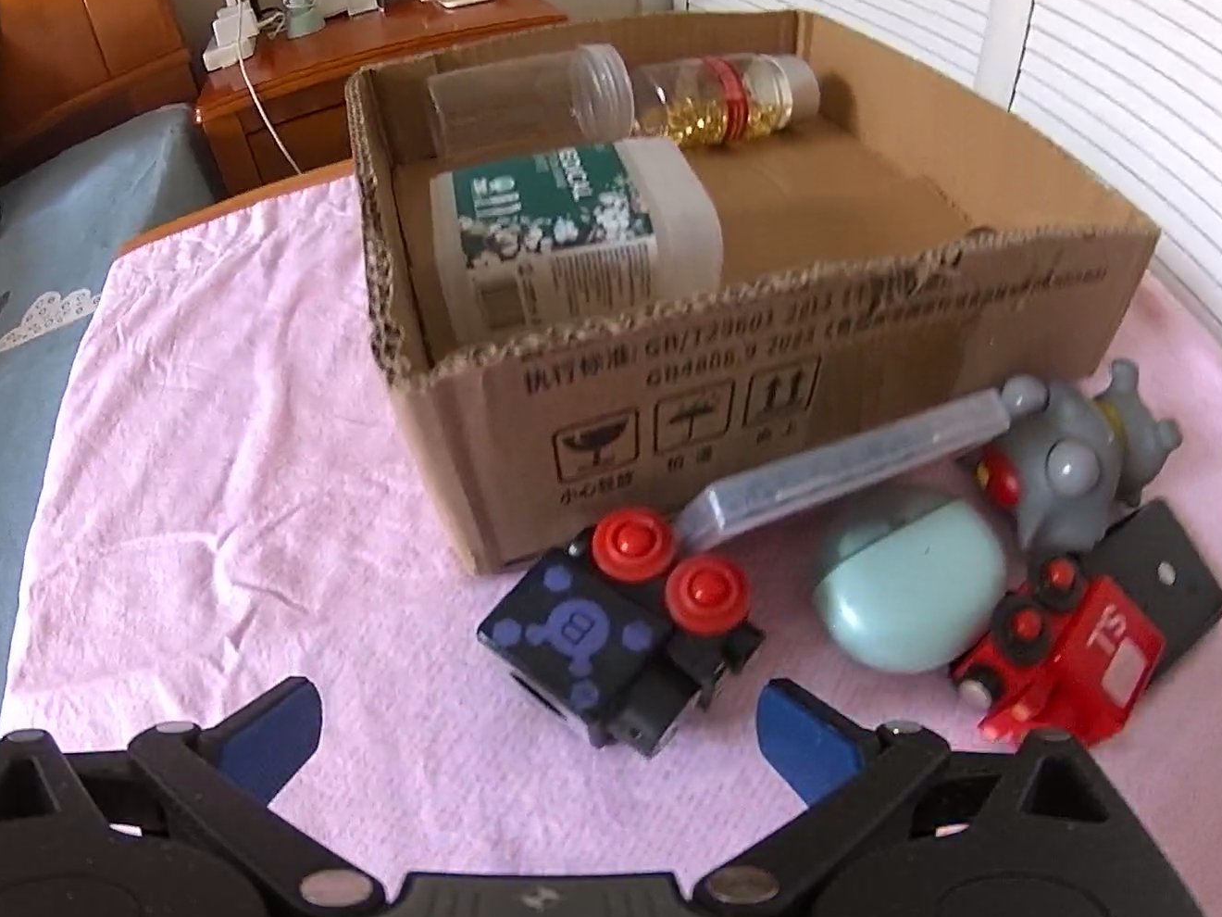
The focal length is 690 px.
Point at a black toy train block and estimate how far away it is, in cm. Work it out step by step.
Position in the image: (621, 636)
Endpoints: (550, 551), (710, 701)
Size in the image = sqrt((710 - 550)**2 + (701 - 551)**2) = 219 px
Actual size ~ 5.1 cm
Distance = focal length * actual size / size in the image = 690 * 5.1 / 219 = 16.1 cm
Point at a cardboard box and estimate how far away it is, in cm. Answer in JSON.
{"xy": [816, 335], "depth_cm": 14.6}
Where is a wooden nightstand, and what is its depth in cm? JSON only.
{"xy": [297, 76], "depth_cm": 66.3}
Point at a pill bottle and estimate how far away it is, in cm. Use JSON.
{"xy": [575, 231], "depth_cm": 18.3}
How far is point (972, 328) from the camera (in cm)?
15.8
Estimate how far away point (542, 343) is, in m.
0.13
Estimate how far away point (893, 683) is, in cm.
16.2
